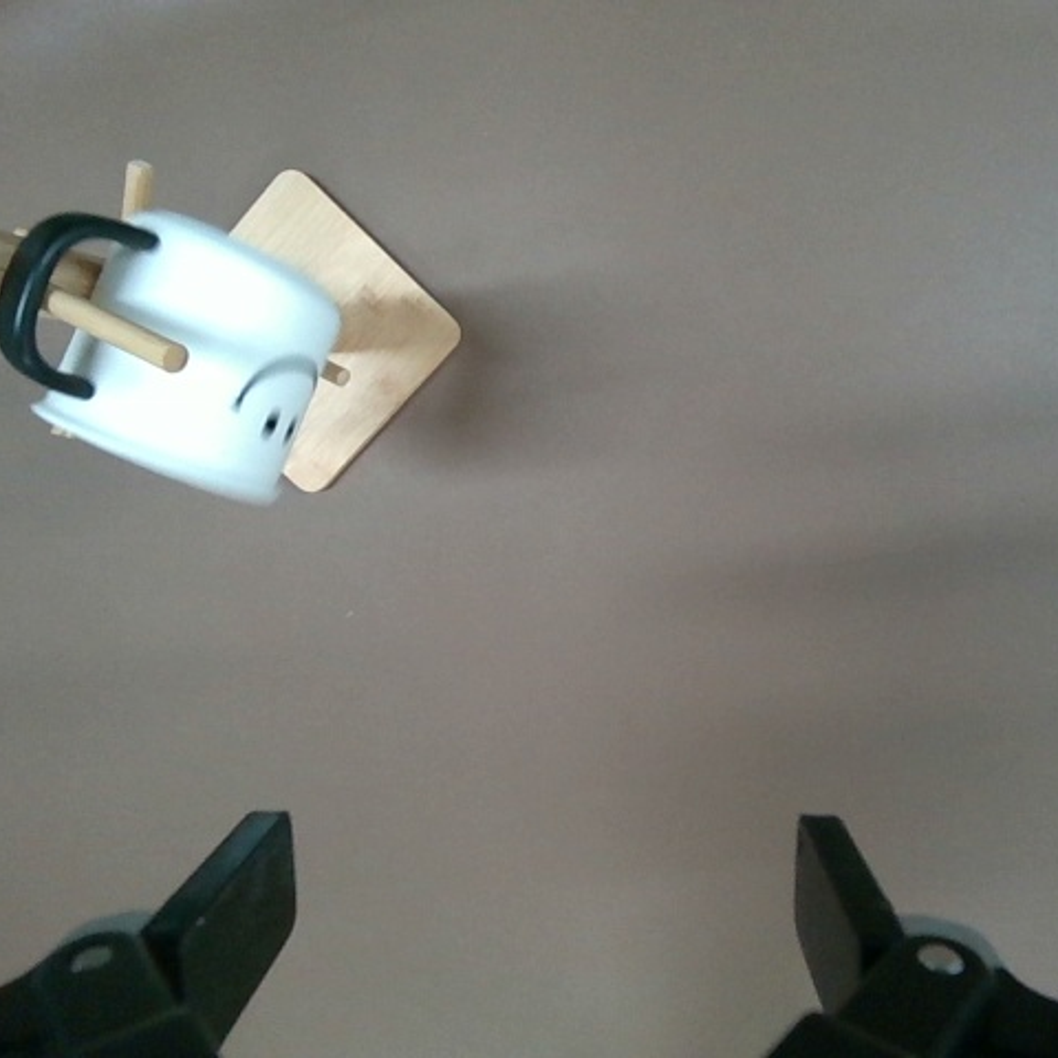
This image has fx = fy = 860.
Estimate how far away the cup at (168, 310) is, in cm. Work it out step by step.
Actual size ~ 9.0 cm
Edges: (115, 454), (202, 223)
Apparent size = sqrt((202 - 115)**2 + (454 - 223)**2) = 247 px
Distance = focal length * actual size / apparent size = 860 * 9.0 / 247 = 31.3 cm
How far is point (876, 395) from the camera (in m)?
0.582
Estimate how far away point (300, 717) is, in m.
0.633
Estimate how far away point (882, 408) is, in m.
0.583
